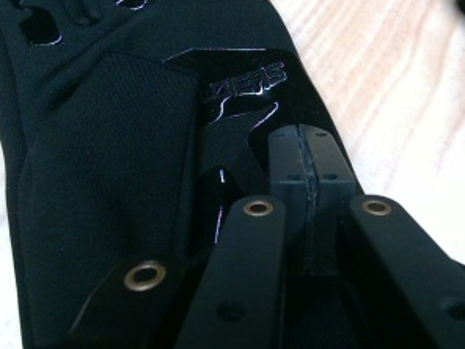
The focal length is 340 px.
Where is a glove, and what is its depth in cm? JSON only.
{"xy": [142, 62], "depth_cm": 10.6}
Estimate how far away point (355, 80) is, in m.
0.130
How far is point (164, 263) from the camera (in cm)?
6.2
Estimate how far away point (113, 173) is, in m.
0.095
